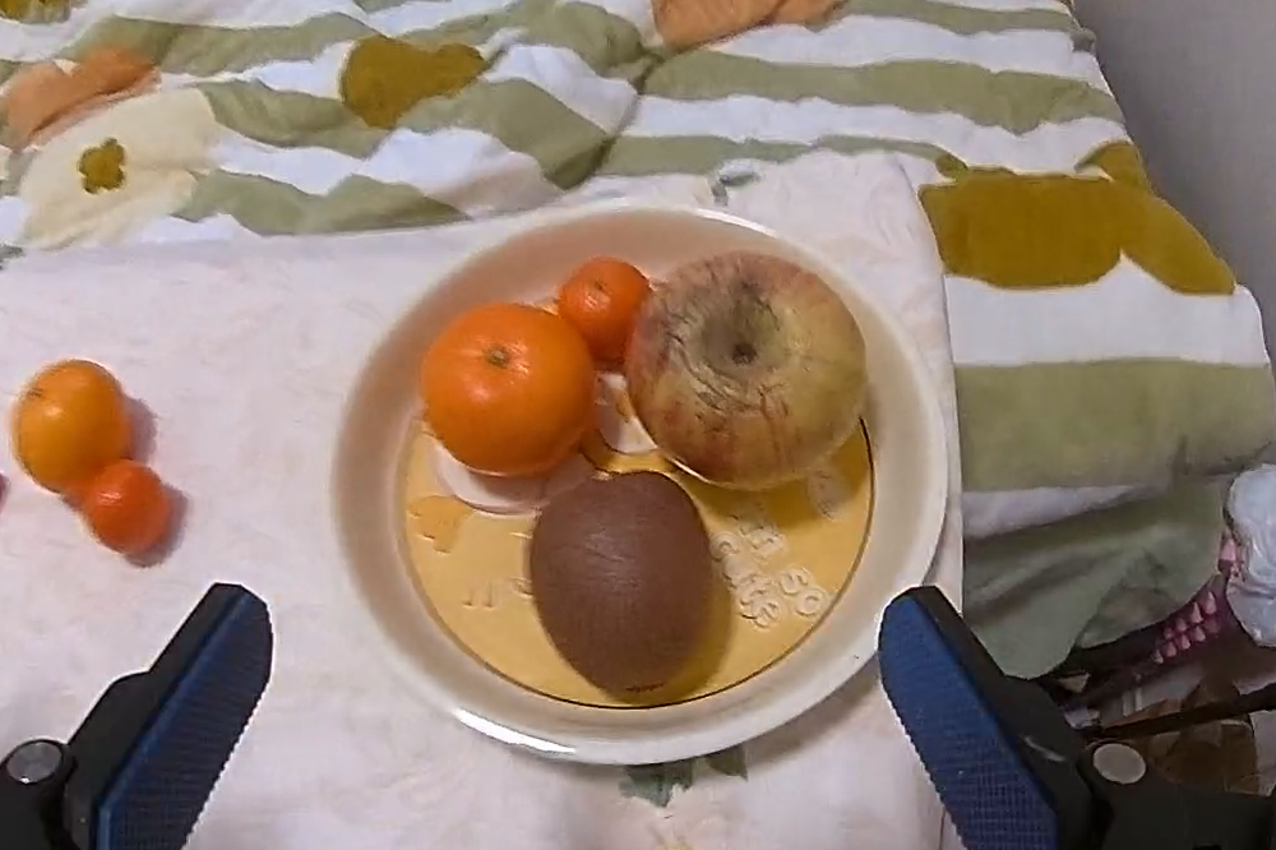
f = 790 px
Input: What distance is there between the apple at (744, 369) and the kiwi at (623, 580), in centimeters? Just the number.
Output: 7
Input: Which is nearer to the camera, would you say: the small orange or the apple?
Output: apple
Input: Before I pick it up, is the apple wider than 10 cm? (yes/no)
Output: No.
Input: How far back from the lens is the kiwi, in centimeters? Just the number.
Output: 20
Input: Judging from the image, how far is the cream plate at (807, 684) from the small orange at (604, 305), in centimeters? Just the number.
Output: 14
